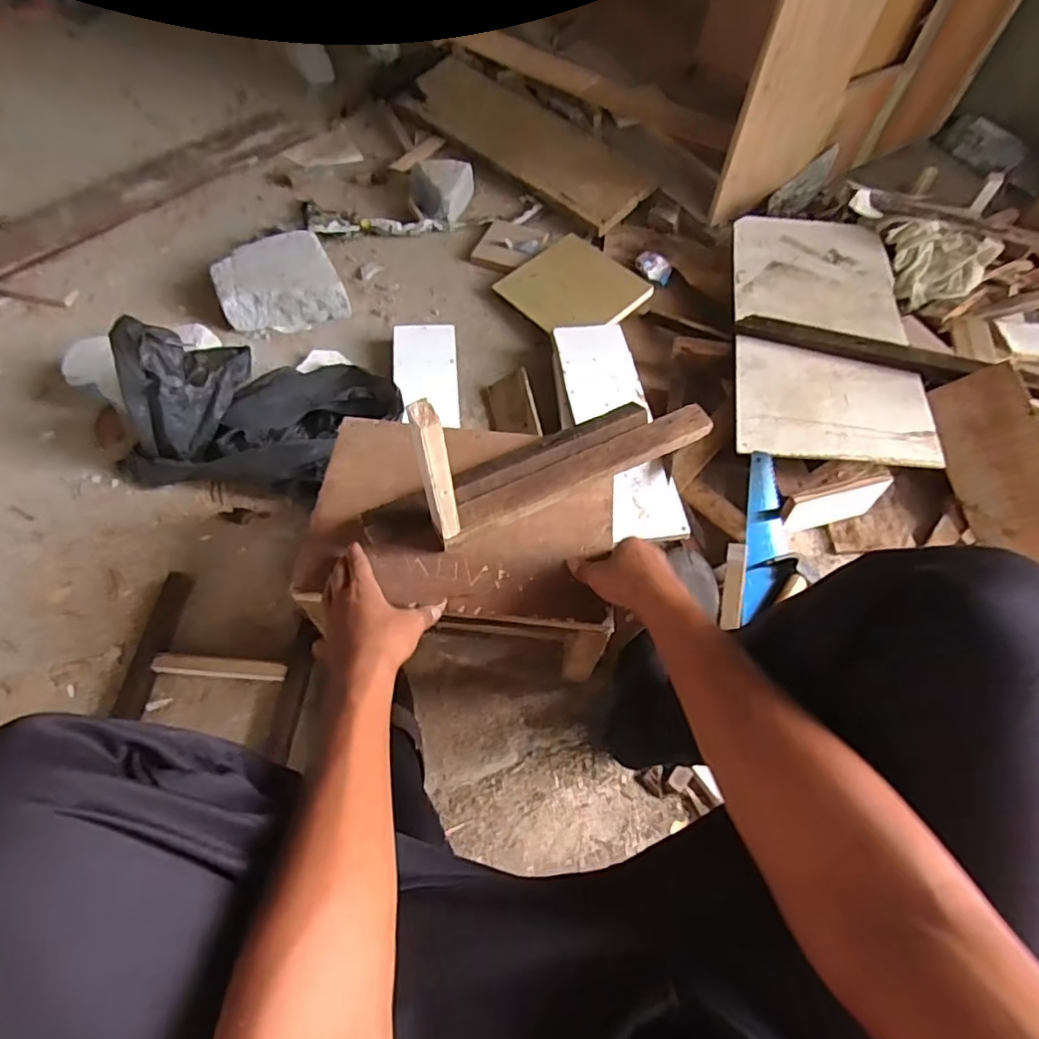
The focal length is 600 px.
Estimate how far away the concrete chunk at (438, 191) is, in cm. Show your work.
Edge pixels: (443, 159), (443, 225)
Actual size ≈ 13.2 cm
Size in pixels = 225 - 159 = 66 px
Depth = focal length × actual size / size in pixels = 600 × 13.2 / 66 = 120.0 cm
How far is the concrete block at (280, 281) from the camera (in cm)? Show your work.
Edge pixels: (219, 306), (335, 269)
Actual size ≈ 21.7 cm
Size in pixels = √((335 - 219)² + (306 - 269)²) = 122 px
Depth = focal length × actual size / size in pixels = 600 × 21.7 / 122 = 106.7 cm
